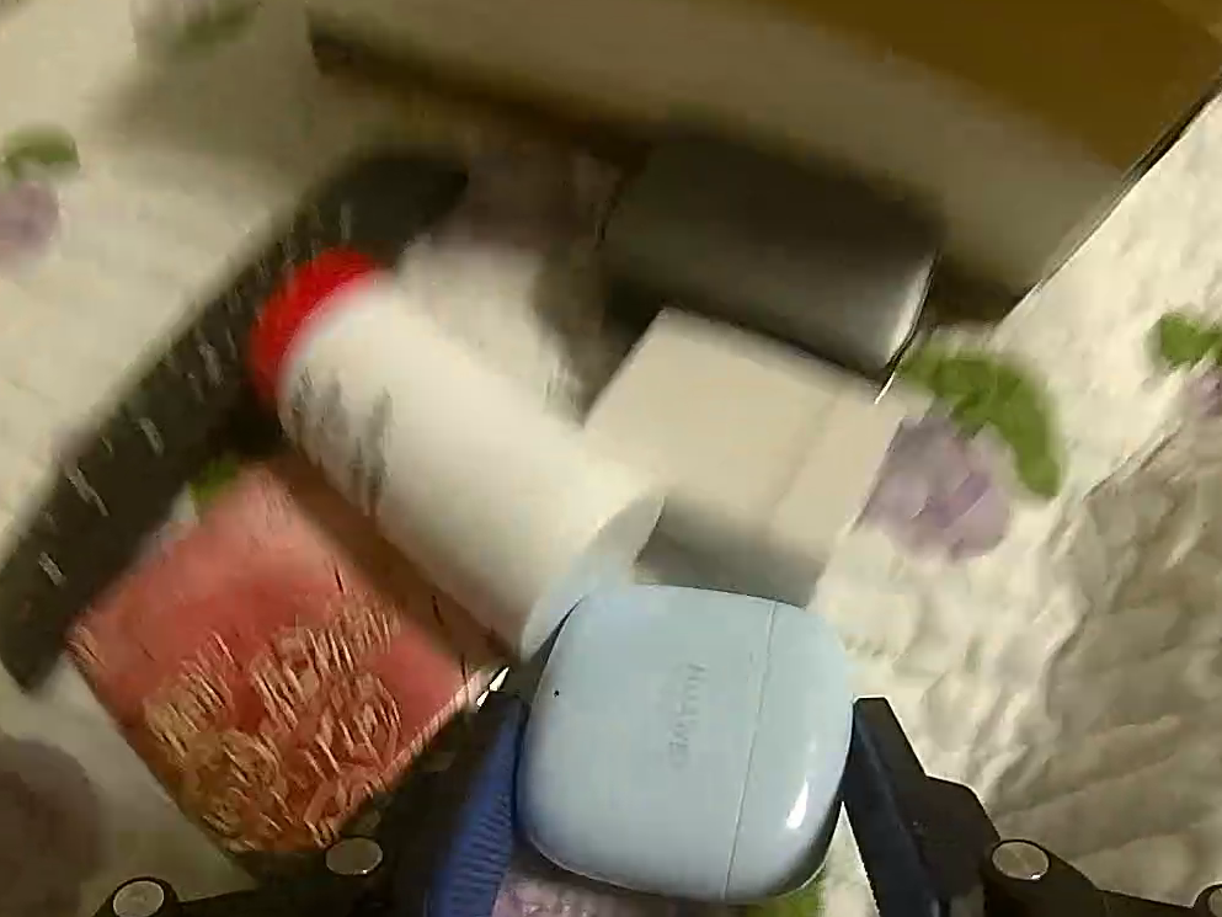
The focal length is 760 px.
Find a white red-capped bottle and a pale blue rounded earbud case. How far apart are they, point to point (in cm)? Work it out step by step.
White red-capped bottle: pixel (443, 428), depth ~ 10.9 cm
Pale blue rounded earbud case: pixel (683, 736), depth ~ 9.9 cm
Difference across the image ~ 5.6 cm
Depth difference = 10.9 - 9.9 = 1.0 cm
Total distance = sqrt(difference across the image**2 + depth difference**2) = sqrt(5.6**2 + 1.0**2) = 5.7 cm
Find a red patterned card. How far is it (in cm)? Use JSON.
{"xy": [259, 675], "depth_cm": 11.3}
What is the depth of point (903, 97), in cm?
12.4
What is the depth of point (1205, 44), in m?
0.085
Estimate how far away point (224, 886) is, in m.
0.100
